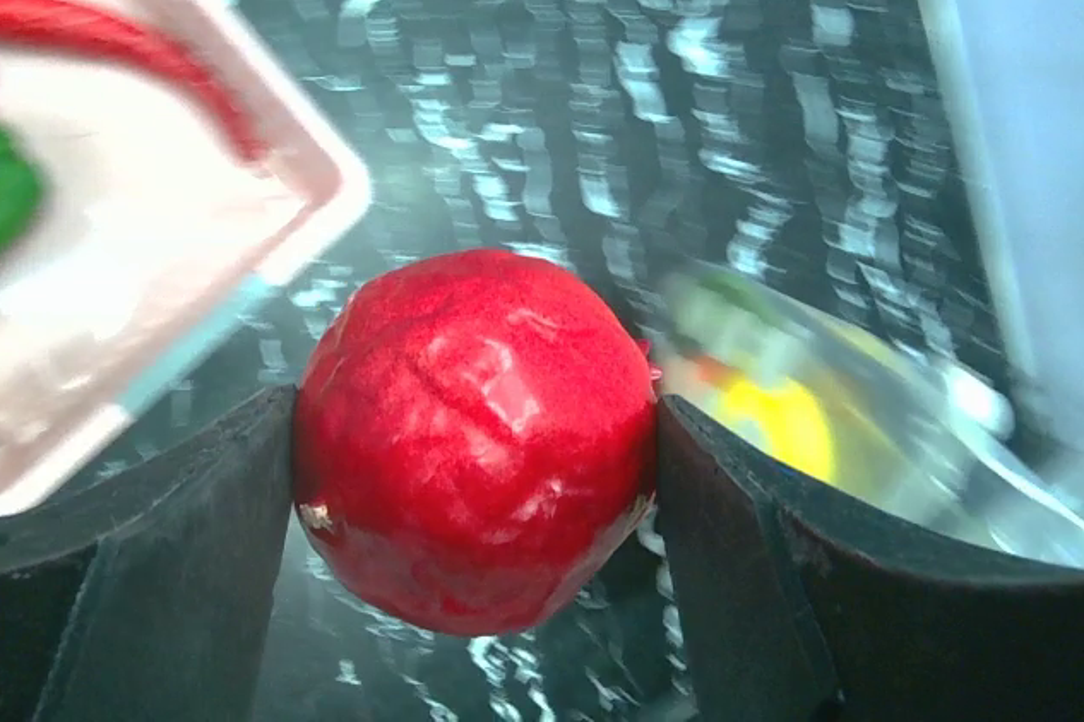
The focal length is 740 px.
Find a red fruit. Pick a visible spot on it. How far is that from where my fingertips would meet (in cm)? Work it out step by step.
Where the fingertips would meet: pixel (473, 406), depth: about 14.9 cm
Red fruit: pixel (466, 397), depth: about 11.9 cm
Ahead = object depth - fingertip depth = 11.9 - 14.9 = -3.0 cm
Right of the fingertips: about -0.1 cm
Down from the fingertips: about -0.5 cm
Distance = sqrt(ahead^2 + right^2 + down^2) = sqrt((-3.0)^2 + (-0.1)^2 + (-0.5)^2) = 3.0 cm
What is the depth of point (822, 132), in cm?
55.0
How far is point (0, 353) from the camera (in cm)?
35.2
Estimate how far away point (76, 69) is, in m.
0.36
